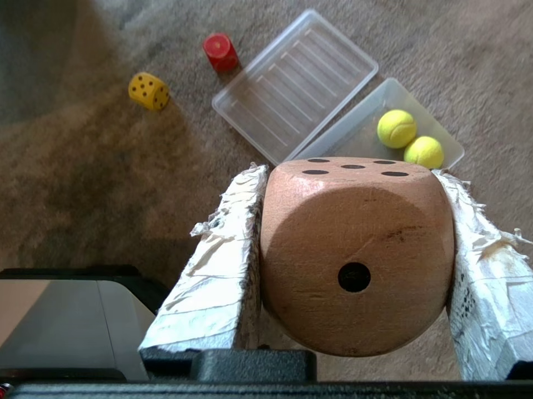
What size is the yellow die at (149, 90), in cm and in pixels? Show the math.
True size ≈ 5.6 cm
Edge pixels: (141, 104), (157, 77)
Apparent size = √((157 − 141)² + (104 − 77)²) = 31 px
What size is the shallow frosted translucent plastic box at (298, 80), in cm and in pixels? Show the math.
True size ≈ 28.2 cm
Edge pixels: (244, 137), (343, 35)
Apparent size = √((343 − 244)² + (137 − 35)²) = 142 px
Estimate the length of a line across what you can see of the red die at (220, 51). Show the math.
True size ≈ 4.9 cm
Edge pixels: (208, 58), (232, 46)
Apparent size = √((232 − 208)² + (58 − 46)²) = 27 px
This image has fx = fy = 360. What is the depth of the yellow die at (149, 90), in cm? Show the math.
Depth = focal length × true size ÷ apparent size = 360 × 5.6 ÷ 31 = 65.0 cm
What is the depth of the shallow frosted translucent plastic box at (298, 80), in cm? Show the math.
Depth = focal length × true size ÷ apparent size = 360 × 28.2 ÷ 142 = 71.5 cm
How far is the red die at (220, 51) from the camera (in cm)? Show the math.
Depth = focal length × true size ÷ apparent size = 360 × 4.9 ÷ 27 = 65.3 cm
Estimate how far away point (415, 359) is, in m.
0.63
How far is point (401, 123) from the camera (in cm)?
60.9
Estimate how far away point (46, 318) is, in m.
0.38
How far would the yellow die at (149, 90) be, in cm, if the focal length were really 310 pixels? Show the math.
Depth = focal length × true size ÷ apparent size = 310 × 5.6 ÷ 31 = 56.0 cm
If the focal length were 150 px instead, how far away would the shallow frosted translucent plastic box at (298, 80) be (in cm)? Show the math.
Depth = focal length × true size ÷ apparent size = 150 × 28.2 ÷ 142 = 29.8 cm
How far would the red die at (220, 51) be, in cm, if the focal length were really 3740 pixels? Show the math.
Depth = focal length × true size ÷ apparent size = 3740 × 4.9 ÷ 27 = 678.7 cm
